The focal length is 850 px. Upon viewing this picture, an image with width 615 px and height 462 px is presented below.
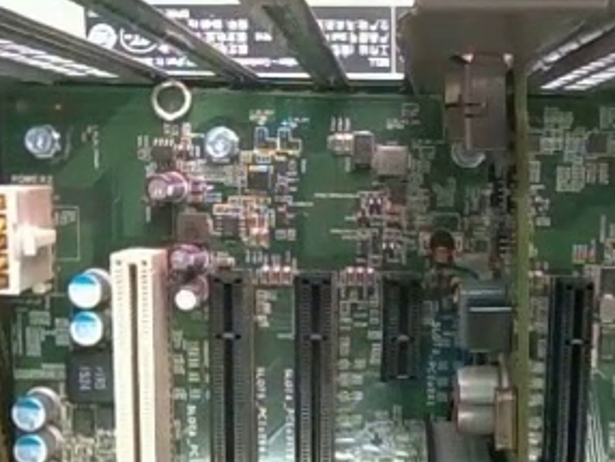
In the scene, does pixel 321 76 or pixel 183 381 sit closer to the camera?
pixel 321 76

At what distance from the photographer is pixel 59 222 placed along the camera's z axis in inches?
8.34

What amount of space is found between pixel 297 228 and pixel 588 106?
7.5 cm

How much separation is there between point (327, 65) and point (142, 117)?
0.059 meters

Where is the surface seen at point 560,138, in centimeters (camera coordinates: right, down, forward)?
(6.0, -2.2, 19.9)

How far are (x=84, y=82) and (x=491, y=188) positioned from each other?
9.7 cm

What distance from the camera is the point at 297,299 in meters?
0.206

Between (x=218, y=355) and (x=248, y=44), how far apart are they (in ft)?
0.273

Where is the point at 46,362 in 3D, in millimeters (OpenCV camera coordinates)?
(-63, 32, 214)

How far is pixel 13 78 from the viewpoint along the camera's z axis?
7.83 inches

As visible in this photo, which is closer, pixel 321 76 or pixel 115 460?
pixel 321 76

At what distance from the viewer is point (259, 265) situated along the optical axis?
0.683ft

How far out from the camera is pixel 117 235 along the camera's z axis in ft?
0.692

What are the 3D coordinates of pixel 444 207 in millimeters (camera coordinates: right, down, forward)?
(33, -6, 203)

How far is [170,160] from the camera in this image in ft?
0.684

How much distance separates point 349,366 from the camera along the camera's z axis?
0.681 ft

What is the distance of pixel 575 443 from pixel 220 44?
12.5 centimetres

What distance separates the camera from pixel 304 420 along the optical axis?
20.9 centimetres

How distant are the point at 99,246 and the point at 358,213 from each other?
6.2cm

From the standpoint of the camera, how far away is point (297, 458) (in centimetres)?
21.0
